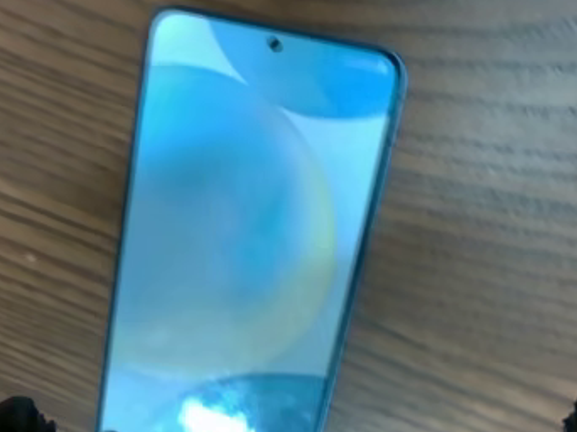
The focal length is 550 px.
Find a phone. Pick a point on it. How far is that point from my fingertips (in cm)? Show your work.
Where the fingertips would meet: at (306, 429), depth ≈ 9.5 cm
Phone: at (270, 100), depth ≈ 15.6 cm
Ahead = object depth - fingertip depth = 15.6 - 9.5 = 6.1 cm
Right of the fingertips ≈ -1.1 cm
Down from the fingertips ≈ -7.2 cm
Straight-line distance = √(ahead² + right² + down²) = √(6.1² + (-1.1)² + (-7.2)²) = 9.5 cm
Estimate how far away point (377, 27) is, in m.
0.158
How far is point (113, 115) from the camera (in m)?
0.172
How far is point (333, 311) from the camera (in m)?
0.169
